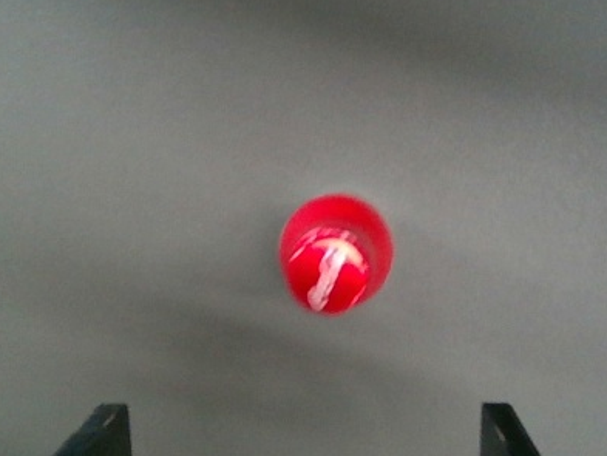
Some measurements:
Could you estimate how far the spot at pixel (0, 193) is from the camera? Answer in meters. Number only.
0.381
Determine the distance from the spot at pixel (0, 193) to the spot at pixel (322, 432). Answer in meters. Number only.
0.250
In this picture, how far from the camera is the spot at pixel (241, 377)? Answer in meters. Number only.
0.375
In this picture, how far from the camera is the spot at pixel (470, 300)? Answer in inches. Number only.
14.3
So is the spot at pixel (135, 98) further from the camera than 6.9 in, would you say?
Yes
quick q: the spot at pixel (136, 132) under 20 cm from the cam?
No
